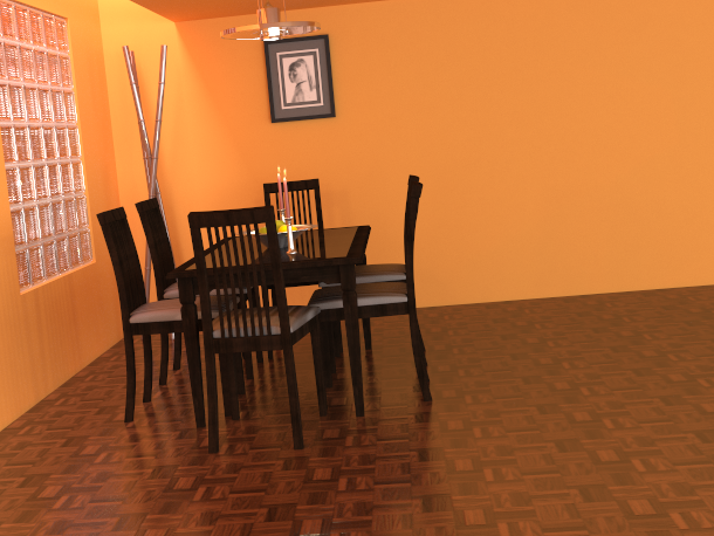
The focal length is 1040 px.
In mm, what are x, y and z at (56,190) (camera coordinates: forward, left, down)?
(4845, 1419, -368)

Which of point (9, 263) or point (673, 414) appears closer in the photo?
point (673, 414)

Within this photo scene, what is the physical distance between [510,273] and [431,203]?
59cm

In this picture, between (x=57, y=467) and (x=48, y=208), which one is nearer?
(x=57, y=467)

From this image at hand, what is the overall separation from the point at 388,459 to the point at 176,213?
9.87 ft

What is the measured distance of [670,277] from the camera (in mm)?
5808

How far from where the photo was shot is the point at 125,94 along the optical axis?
5.78 metres

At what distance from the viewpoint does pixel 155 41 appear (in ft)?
18.8

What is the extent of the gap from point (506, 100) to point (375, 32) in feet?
2.66

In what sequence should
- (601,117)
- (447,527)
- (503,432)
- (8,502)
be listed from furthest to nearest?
1. (601,117)
2. (503,432)
3. (8,502)
4. (447,527)

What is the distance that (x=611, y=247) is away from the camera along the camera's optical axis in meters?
5.80

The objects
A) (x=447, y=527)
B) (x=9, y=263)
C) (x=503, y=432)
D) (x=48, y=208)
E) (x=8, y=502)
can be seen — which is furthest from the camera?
(x=48, y=208)

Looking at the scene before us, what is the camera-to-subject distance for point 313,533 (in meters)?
2.67

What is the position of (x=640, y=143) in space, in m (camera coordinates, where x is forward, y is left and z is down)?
(5.72, -1.55, -0.68)

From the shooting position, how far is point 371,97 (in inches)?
226

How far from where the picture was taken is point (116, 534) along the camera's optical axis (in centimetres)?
277

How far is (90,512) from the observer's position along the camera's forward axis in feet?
9.71

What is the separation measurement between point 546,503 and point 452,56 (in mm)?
3439

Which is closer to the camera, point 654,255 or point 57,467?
point 57,467

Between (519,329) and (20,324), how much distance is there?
2.31 metres

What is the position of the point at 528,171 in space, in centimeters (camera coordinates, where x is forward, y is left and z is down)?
(576, -94, -53)

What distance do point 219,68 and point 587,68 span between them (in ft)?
6.63

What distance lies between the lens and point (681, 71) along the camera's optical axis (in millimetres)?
5656
